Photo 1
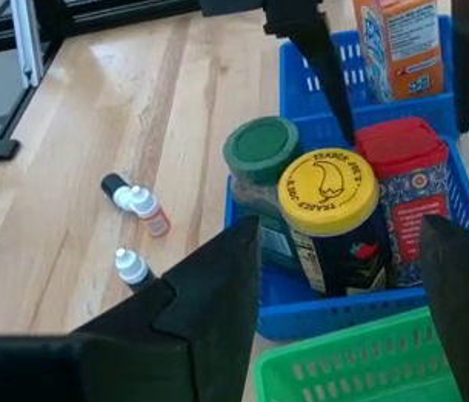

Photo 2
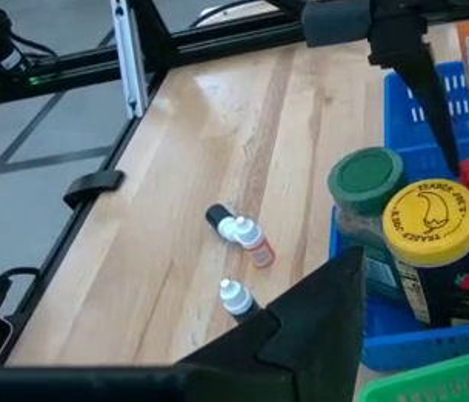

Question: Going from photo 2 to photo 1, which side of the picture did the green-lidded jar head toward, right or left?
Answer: left

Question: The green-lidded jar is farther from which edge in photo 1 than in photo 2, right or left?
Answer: right

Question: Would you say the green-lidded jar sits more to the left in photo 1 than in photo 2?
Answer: yes

